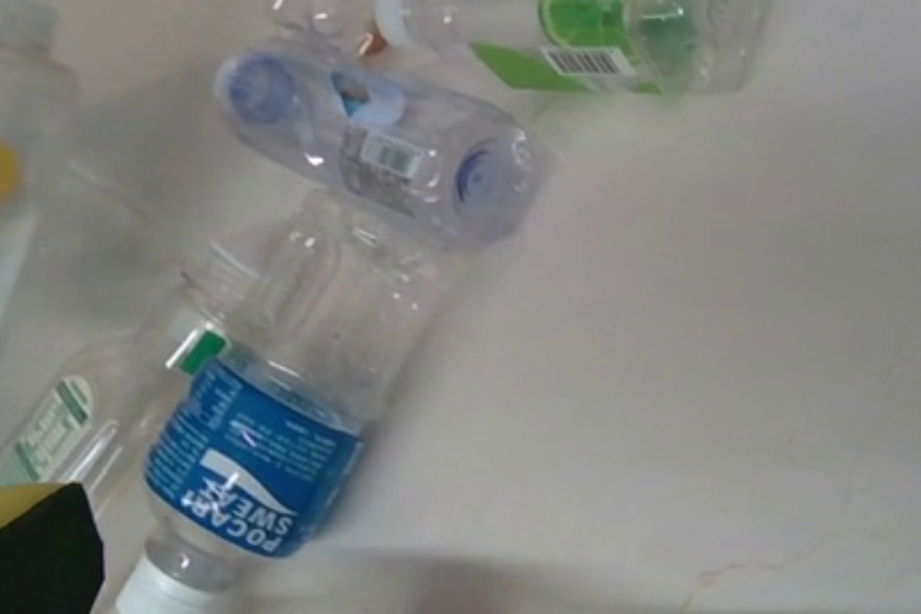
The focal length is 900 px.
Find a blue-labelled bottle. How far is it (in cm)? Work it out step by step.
Location: (248, 463)
Endpoints: (194, 387), (347, 474)
Size in the image = √((347 - 194)² + (474 - 387)²) = 176 px
Actual size ≈ 5.9 cm
Distance from the camera = focal length × actual size / size in the image = 900 × 5.9 / 176 = 30.2 cm
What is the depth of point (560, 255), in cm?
33.3
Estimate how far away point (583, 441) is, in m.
0.293
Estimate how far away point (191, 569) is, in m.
0.293
